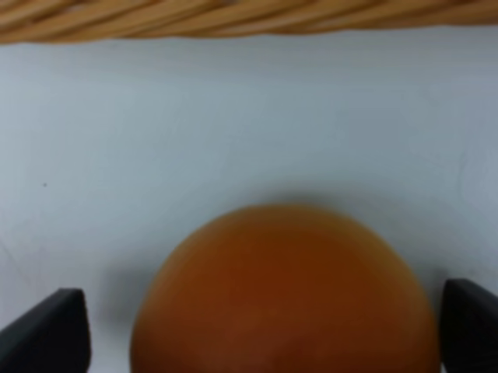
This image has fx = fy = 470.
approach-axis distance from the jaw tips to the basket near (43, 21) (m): 0.042
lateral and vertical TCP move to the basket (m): 0.062 left, 0.067 up
